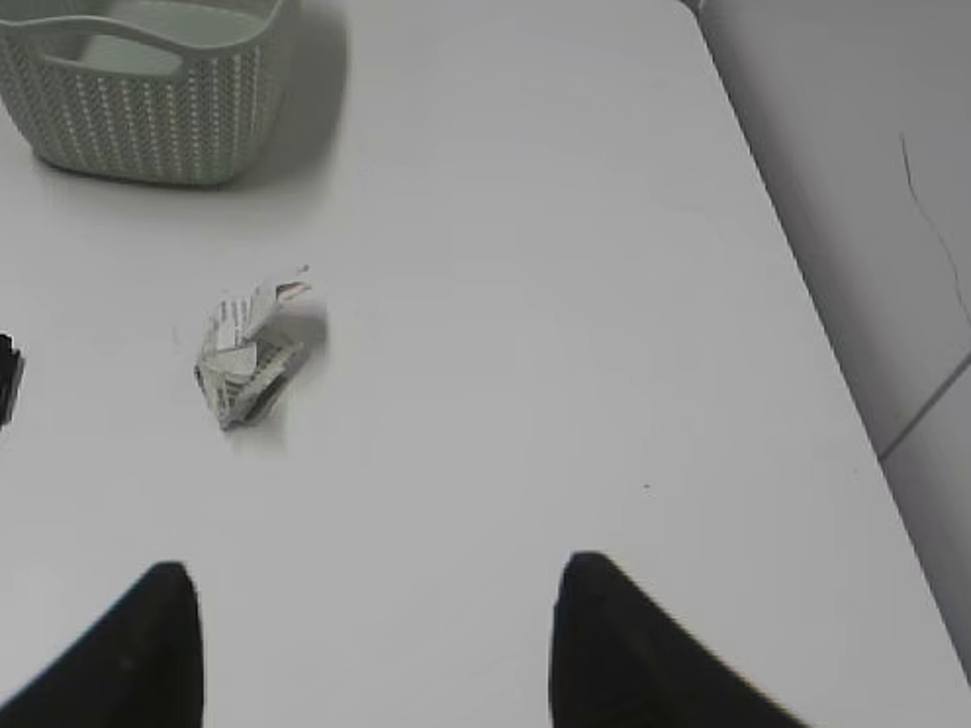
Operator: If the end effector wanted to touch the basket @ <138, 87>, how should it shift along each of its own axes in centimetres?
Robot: 10.6 cm to the left, 3.4 cm up and 37.5 cm forward.
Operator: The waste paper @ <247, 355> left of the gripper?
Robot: Yes.
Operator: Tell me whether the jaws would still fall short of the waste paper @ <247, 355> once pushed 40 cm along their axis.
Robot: No.
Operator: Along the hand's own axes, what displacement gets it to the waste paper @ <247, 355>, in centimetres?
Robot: 5.5 cm to the left, 7.3 cm down and 30.5 cm forward.
